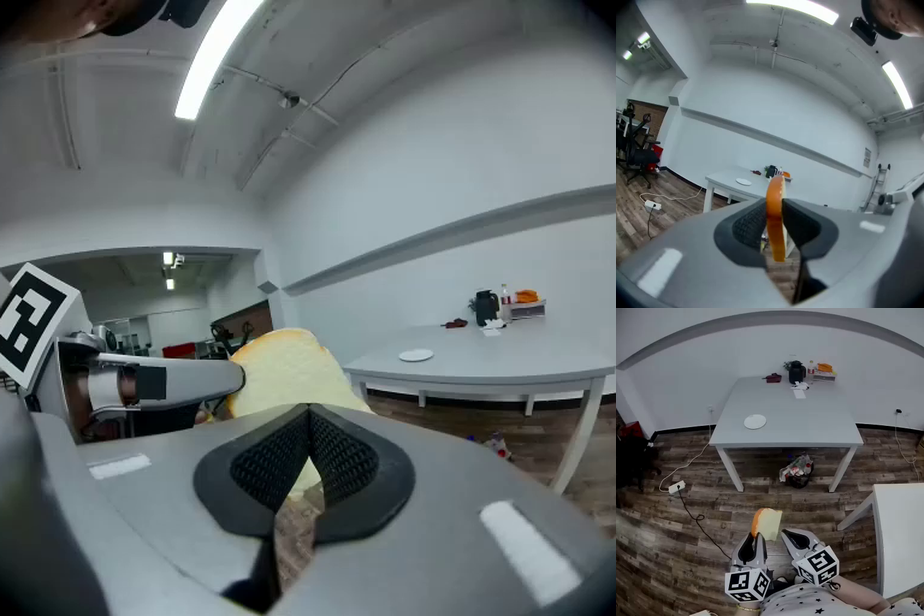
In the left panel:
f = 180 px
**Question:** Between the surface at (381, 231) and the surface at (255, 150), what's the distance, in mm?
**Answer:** 1958mm.

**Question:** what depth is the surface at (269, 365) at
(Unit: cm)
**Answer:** 15.8cm.

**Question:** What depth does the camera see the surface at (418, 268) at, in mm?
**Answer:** 1310mm.

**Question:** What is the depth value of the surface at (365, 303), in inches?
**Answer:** 67.5in.

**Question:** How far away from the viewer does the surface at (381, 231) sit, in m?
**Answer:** 1.364m.

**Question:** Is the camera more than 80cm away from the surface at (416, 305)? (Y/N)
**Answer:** Y.

